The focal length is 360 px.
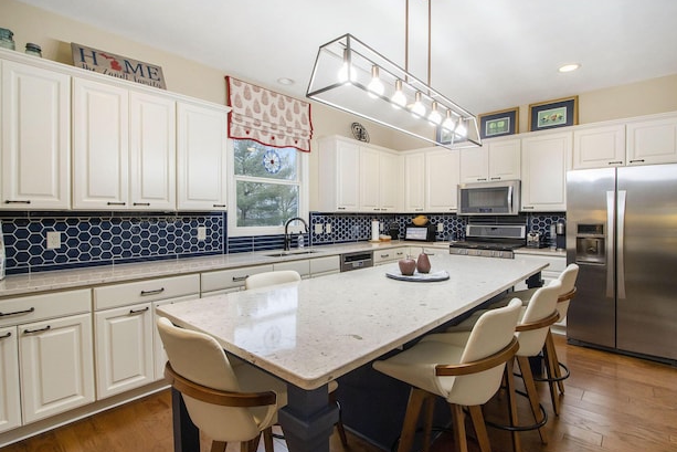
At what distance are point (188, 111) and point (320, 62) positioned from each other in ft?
3.91

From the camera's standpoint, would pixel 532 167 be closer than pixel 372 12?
No

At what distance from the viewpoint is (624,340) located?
10.1 ft

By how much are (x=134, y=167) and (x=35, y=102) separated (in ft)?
2.05

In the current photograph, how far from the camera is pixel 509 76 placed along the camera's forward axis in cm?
346

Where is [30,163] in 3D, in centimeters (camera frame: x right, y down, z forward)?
(-182, -37, 214)

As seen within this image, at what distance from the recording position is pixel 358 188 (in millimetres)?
4429

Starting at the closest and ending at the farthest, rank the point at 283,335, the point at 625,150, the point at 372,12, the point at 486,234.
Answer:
1. the point at 283,335
2. the point at 372,12
3. the point at 625,150
4. the point at 486,234

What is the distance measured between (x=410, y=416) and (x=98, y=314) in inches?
74.4

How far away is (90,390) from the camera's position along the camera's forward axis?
2164 millimetres

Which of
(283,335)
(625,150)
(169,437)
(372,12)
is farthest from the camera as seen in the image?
(625,150)

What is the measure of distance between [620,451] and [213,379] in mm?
2122

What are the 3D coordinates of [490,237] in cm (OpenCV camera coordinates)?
(193, 14, 448)

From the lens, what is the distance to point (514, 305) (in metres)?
1.24

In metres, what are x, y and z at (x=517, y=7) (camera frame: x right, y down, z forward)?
(1.18, -1.43, 2.32)

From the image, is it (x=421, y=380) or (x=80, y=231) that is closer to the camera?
(x=421, y=380)

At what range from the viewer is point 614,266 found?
3.13m

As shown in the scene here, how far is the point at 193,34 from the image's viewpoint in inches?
106

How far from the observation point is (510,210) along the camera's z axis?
13.3 ft

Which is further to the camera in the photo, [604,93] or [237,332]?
[604,93]

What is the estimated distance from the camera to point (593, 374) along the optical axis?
2.75 m

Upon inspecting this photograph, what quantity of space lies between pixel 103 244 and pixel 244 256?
42.1 inches

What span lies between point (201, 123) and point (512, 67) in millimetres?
2811
